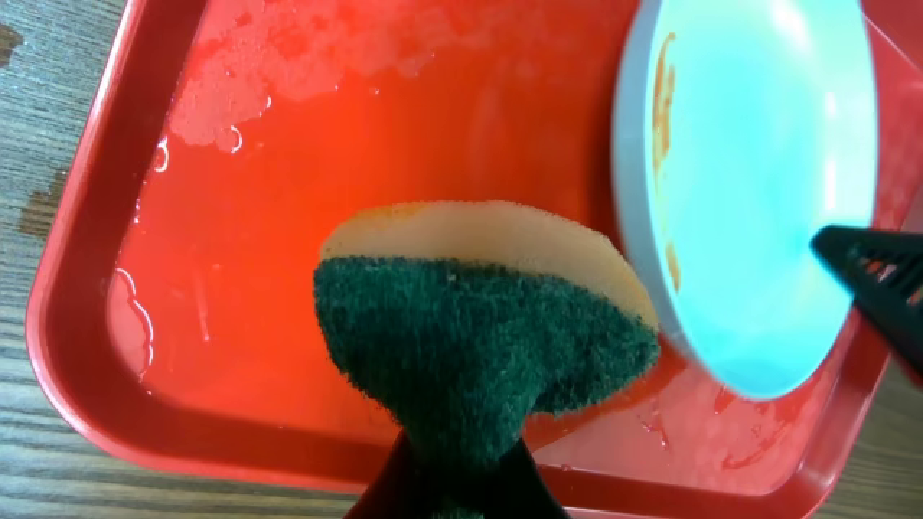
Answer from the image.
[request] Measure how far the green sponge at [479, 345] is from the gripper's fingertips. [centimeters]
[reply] 3.4
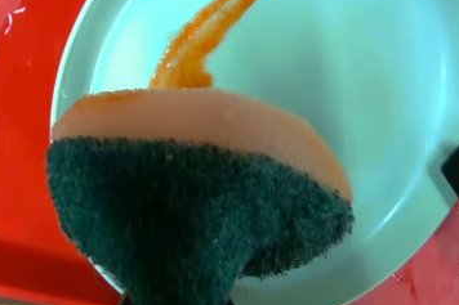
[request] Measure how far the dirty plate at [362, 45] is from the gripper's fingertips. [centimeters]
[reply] 13.2
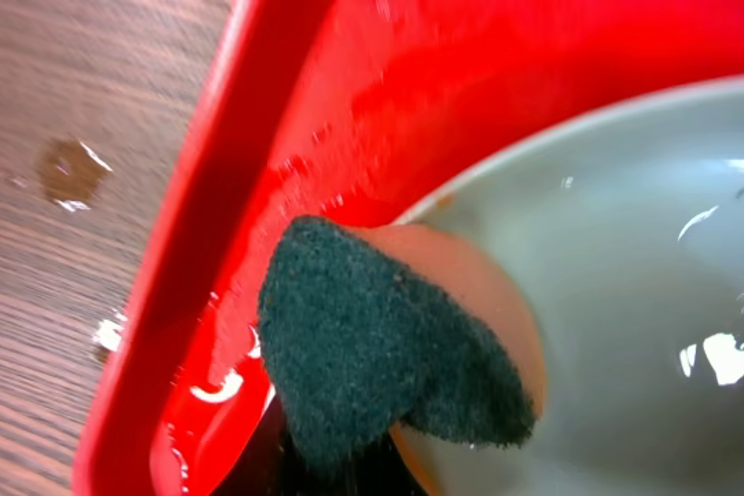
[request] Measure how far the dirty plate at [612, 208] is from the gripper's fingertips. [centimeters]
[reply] 7.5
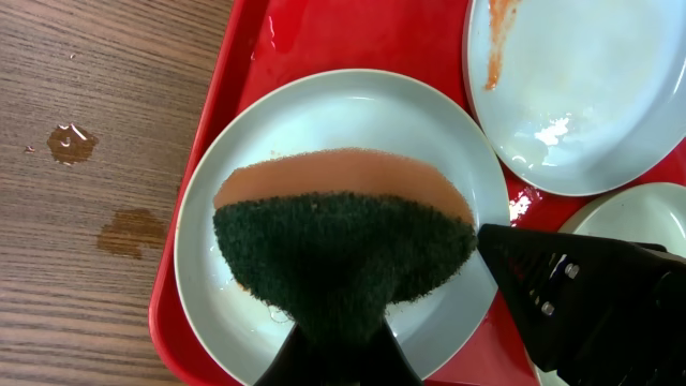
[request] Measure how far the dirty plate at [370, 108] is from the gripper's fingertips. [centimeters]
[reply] 12.8
